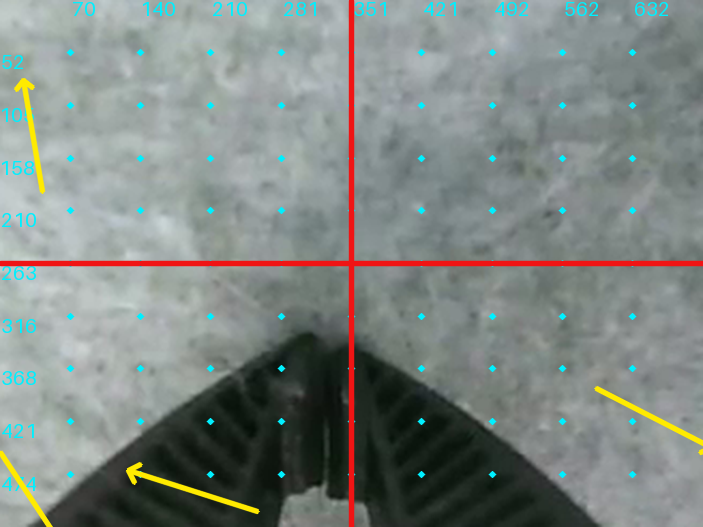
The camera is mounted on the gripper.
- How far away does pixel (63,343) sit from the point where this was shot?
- About 11.8 centimeters.
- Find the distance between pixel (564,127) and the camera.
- About 11.0 centimeters.
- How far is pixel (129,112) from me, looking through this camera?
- About 11.0 centimeters.
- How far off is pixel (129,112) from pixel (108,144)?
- About 0.5 centimeters.
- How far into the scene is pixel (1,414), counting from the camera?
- About 12.1 centimeters.
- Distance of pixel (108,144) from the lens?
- About 11.1 centimeters.
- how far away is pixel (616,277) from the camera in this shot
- About 11.6 centimeters.
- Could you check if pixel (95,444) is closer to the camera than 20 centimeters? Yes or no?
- Yes.
